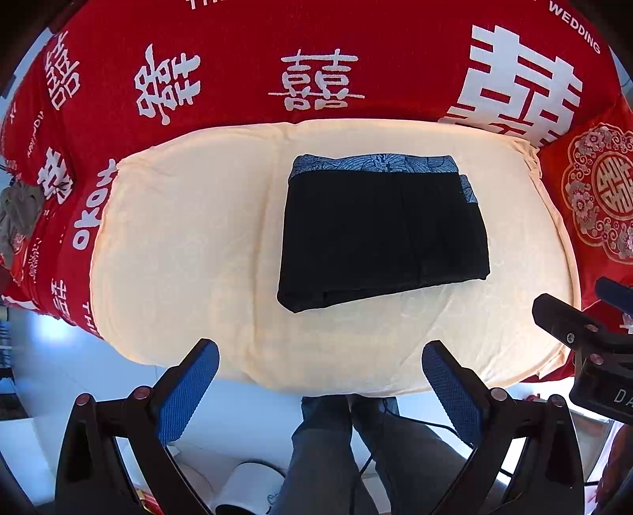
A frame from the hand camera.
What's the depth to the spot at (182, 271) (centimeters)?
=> 39.7
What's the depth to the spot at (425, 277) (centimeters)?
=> 27.4
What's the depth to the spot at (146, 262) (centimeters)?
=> 41.2
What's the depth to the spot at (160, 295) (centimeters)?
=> 39.3
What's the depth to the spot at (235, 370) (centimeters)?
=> 36.9
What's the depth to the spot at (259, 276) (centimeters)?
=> 38.6
